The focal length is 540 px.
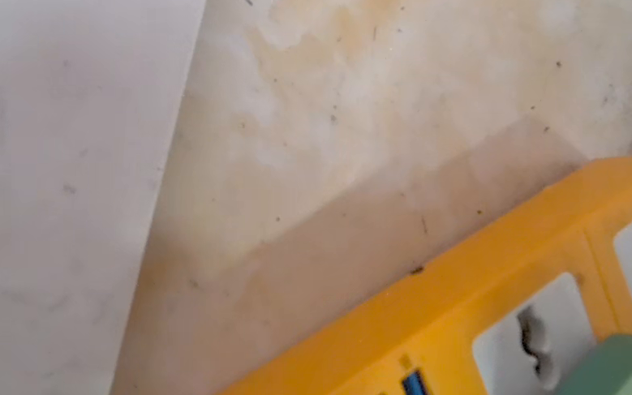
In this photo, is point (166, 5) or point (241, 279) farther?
point (241, 279)

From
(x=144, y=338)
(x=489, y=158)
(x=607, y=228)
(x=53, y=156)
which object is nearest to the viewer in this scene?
(x=53, y=156)

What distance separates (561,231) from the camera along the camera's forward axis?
137 millimetres

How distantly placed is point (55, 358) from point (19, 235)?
0.022 m

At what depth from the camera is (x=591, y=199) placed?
0.490 ft

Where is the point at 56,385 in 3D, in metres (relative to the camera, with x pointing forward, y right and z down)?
(0.099, -0.046, 0.031)

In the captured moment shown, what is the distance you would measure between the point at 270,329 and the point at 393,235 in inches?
1.63

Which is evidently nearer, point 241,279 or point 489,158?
point 241,279

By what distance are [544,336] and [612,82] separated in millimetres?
110

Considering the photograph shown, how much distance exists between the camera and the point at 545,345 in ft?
0.421

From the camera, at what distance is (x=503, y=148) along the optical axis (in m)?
0.171

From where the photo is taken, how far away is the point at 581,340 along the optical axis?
0.134 meters

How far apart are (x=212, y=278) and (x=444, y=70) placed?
88 mm

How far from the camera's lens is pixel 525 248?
0.135m

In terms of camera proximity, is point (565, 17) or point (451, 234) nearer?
point (451, 234)

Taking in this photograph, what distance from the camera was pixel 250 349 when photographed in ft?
0.429

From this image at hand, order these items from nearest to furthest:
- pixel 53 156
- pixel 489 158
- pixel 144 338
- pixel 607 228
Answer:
pixel 53 156 < pixel 144 338 < pixel 607 228 < pixel 489 158

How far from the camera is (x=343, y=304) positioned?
0.143 metres

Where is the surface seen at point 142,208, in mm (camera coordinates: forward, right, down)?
(106, -34, 2)

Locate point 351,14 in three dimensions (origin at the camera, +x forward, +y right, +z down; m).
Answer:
(0.146, 0.010, -0.047)

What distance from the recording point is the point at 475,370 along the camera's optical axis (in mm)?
120
